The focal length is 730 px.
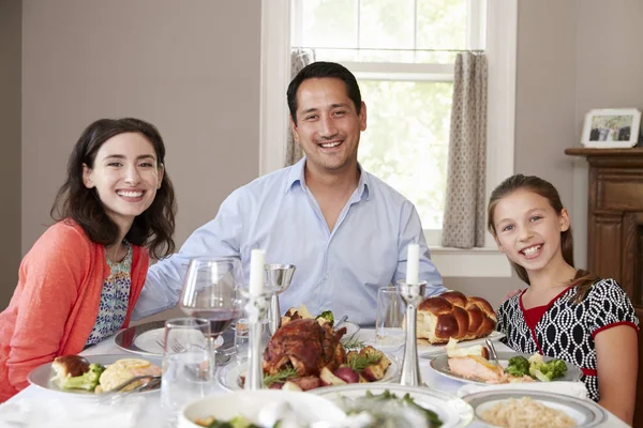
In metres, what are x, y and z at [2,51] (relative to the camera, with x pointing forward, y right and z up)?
(3.96, -1.73, 0.88)

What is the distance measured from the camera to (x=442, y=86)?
4559 millimetres

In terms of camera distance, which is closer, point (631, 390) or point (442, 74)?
point (631, 390)

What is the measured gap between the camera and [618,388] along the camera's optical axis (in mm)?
1827

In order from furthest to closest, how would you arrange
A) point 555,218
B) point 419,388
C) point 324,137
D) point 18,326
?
point 324,137 > point 555,218 > point 18,326 > point 419,388

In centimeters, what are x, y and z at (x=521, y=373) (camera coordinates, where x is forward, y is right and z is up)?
(144, 40, -32)

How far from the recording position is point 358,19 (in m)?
4.52

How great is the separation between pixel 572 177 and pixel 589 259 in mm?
521

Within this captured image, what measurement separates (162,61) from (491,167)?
6.83 feet

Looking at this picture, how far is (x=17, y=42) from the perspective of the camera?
416 cm

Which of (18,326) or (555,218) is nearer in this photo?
(18,326)

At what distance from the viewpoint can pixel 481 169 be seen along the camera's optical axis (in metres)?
4.39

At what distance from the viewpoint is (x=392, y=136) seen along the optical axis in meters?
4.56

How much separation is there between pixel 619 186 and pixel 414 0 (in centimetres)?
168

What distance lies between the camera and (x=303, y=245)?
250cm

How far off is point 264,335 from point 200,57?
315 cm

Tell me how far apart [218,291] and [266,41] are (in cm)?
336

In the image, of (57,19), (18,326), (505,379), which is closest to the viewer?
(505,379)

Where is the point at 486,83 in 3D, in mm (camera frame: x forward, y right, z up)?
(4391, 993, 786)

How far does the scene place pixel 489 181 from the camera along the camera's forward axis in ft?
14.6

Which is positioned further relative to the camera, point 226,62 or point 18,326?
point 226,62

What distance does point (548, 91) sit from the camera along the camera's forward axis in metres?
4.49

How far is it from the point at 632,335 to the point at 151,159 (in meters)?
1.39
